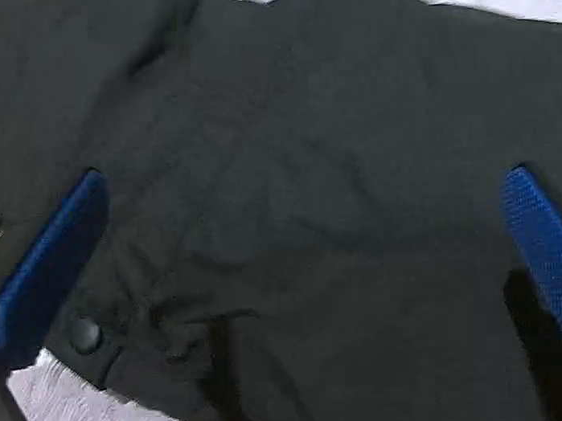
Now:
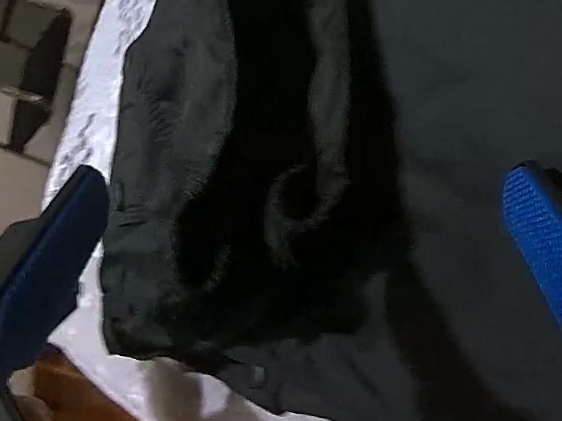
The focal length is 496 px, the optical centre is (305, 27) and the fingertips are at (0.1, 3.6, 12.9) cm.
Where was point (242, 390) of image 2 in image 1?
[62, 352]
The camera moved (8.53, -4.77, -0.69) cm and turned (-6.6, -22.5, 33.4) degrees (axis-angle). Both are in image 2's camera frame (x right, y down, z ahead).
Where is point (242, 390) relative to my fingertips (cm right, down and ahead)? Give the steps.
Match in image 1: (62, 352)
Lens distortion: large, but it has little effect on this depth
Without the rotation = (62, 352) rotated by (6.6, 22.5, -33.4) degrees = (448, 286)
Disparity in x = 448 − 242 = 206 px
Pixels from centre = 448 − 305 = 143 px
Depth = (focal length × move right − pixels from centre × move ahead) / disparity = (496 × 8.53 − 143 × (-0.69)) / 206 = (4230.88 − (-98.67)) / 206 = 4329.55 / 206 = 21.0 cm
Right of the camera ≈ -3.3 cm
Down from the camera ≈ 19.4 cm
From the fingertips = (right, down, depth) − fingertips = (-3.3, 19.4, 21.0) − (0.1, 3.6, 12.9) = (-3.4, 15.8, 8.1) cm
Between the fingers? no
